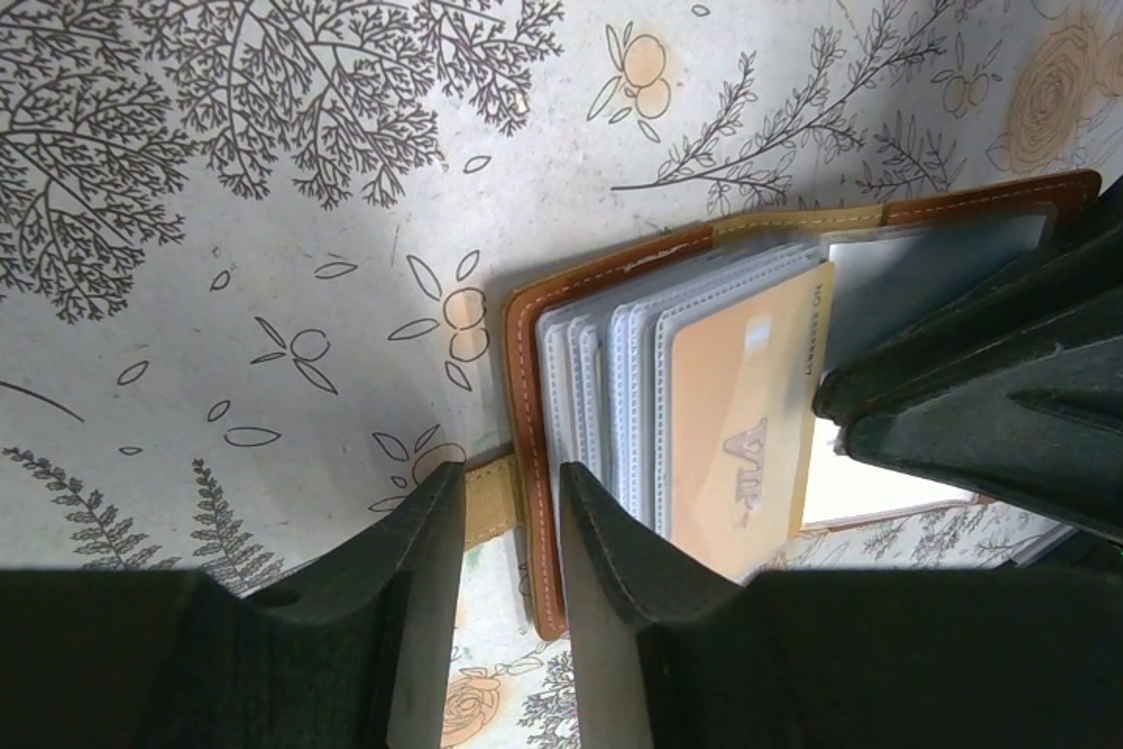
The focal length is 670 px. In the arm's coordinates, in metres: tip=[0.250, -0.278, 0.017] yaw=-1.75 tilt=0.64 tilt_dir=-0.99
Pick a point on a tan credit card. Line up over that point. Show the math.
Tan credit card: pixel (746, 354)
Spot straight below the gripper: (498, 451)
Gap right in the image ~ 0.052 m
Gap up in the image ~ 0.022 m
Image right, in the arm's axes = (cos(yaw), sin(yaw)) = (cos(-1.75), sin(-1.75)) = (-0.178, -0.984)
Image up, in the arm's axes = (-sin(yaw), cos(yaw)) = (0.984, -0.178)
Move = gap right * image right + gap up * image up = 0.052 * (-0.178, -0.984) + 0.022 * (0.984, -0.178) = (0.012, -0.055) m
New position = tip + move = (0.250, -0.278) + (0.012, -0.055) = (0.262, -0.333) m
Distance to move = sqrt(0.012**2 + (-0.055)**2) = 0.056 m
Lined up to begin with (within 0.02 m)? 0.056 >= 0.02, so no
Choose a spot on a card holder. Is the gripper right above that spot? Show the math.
Card holder: pixel (1062, 191)
Spot straight below the gripper: (498, 451)
Gap right in the image ~ 0.142 m
Gap up in the image ~ 0.053 m
Image right, in the arm's axes = (cos(yaw), sin(yaw)) = (cos(-1.75), sin(-1.75)) = (-0.178, -0.984)
Image up, in the arm's axes = (-sin(yaw), cos(yaw)) = (0.984, -0.178)
Move = gap right * image right + gap up * image up = 0.142 * (-0.178, -0.984) + 0.053 * (0.984, -0.178) = (0.027, -0.149) m
New position = tip + move = (0.250, -0.278) + (0.027, -0.149) = (0.277, -0.427) m
Distance to move = sqrt(0.027**2 + (-0.149)**2) = 0.151 m
Lined up (within 0.02 m)? 0.151 >= 0.02, so no
